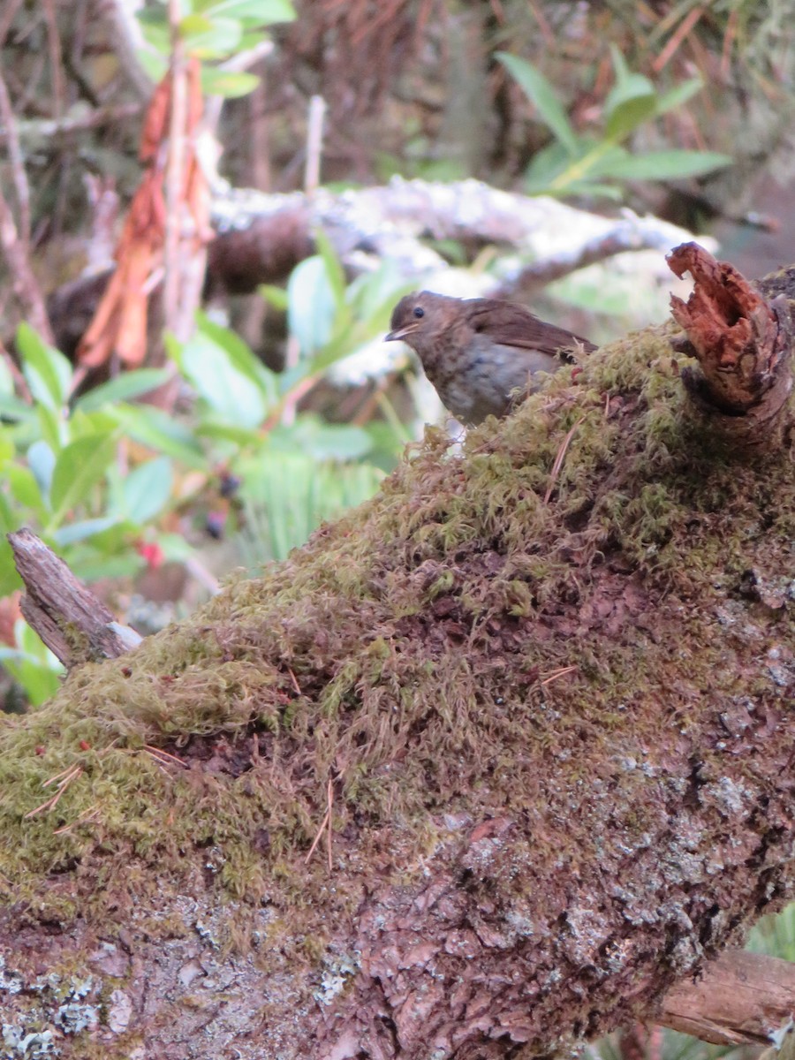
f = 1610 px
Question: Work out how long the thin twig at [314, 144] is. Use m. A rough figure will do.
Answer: In the real world, the longest dimension of the thin twig at [314, 144] is about 0.1 m.

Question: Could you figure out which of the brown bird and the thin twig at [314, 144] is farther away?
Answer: Between the brown bird and the thin twig at [314, 144], the more distant from the lens is the thin twig.

